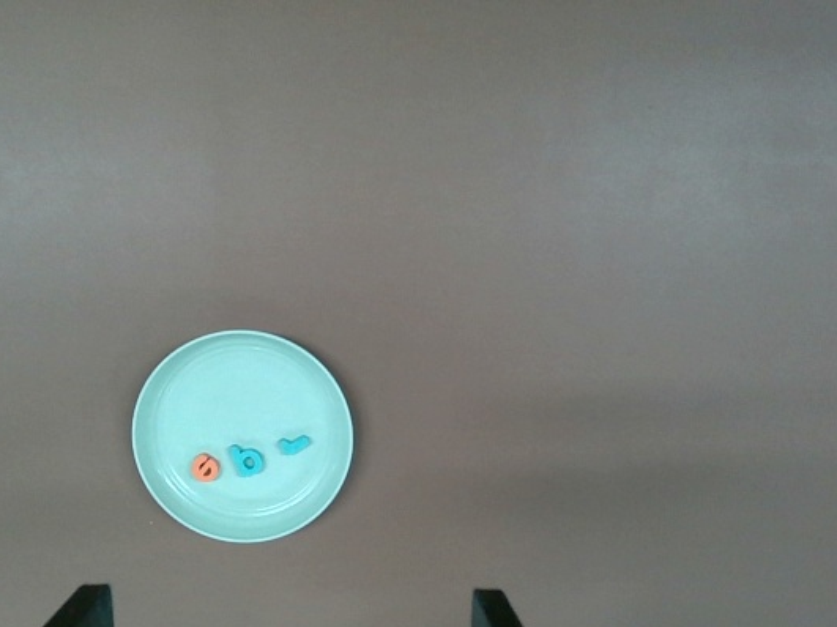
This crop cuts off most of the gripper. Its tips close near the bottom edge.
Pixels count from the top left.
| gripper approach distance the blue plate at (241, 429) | 16 in. |
